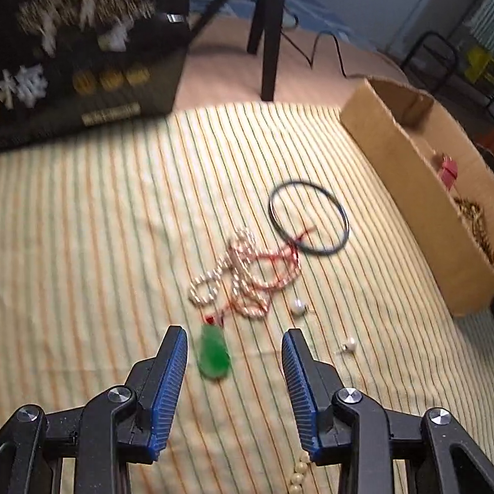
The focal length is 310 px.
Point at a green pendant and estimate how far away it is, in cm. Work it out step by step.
Position in the image: (212, 352)
Edge pixels: (214, 324), (214, 379)
Apparent span = 379 - 324 = 55 px
Real span ≈ 3.2 cm
Distance = focal length * real span / apparent span = 310 * 3.2 / 55 = 18.0 cm
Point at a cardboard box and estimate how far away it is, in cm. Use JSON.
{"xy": [398, 126], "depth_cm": 23.1}
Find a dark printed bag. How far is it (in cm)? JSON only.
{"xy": [61, 42], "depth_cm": 14.8}
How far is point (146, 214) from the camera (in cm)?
19.7
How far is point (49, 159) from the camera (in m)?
0.193
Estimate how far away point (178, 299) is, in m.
0.178
